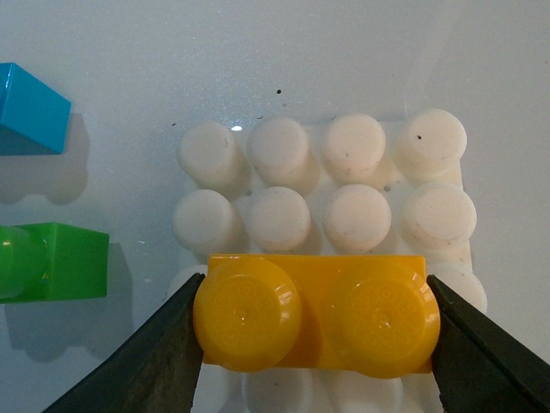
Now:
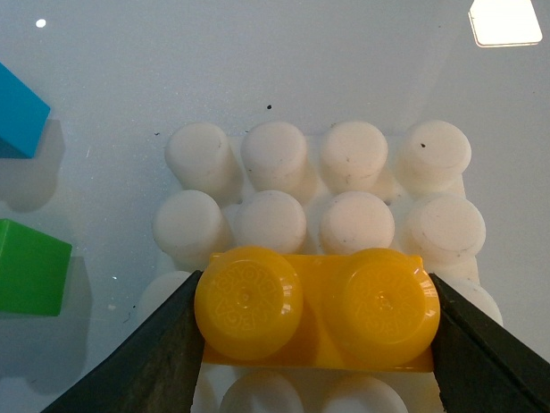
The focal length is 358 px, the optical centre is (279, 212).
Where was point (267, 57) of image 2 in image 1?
[272, 43]
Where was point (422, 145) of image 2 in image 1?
[419, 137]
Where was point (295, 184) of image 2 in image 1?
[303, 175]
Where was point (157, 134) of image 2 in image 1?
[174, 125]
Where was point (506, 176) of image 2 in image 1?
[499, 157]
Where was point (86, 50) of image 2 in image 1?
[97, 42]
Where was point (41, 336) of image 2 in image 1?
[92, 311]
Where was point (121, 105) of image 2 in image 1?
[137, 98]
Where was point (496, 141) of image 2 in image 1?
[492, 123]
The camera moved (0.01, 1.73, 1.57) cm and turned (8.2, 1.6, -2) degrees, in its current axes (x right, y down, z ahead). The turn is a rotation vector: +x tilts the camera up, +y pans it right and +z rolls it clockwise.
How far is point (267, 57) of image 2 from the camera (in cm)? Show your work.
Same point in image 1: (272, 43)
Lens distortion: small
Without the rotation = (272, 43) rotated by (-8.2, -1.6, 2) degrees = (267, 102)
Shift in y = 102 - 57 = 45 px
Pixels from centre = 102 - 212 = -110 px
Depth = (focal length * move down - pixels from centre * move ahead) / shift = (358 * 1.73 - (-110) * 1.57) / 45 = (619.34 - (-172.7)) / 45 = 792.04 / 45 = 17.6 cm
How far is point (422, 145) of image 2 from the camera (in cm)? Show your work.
Same point in image 1: (419, 137)
Lens distortion: small
Without the rotation = (419, 137) rotated by (-8.2, -1.6, 2) degrees = (407, 194)
Shift in y = 194 - 145 = 49 px
Pixels from centre = 194 - 212 = -18 px
Depth = (focal length * move down - pixels from centre * move ahead) / shift = (358 * 1.73 - (-18) * 1.57) / 49 = (619.34 - (-28.26)) / 49 = 647.6 / 49 = 13.2 cm
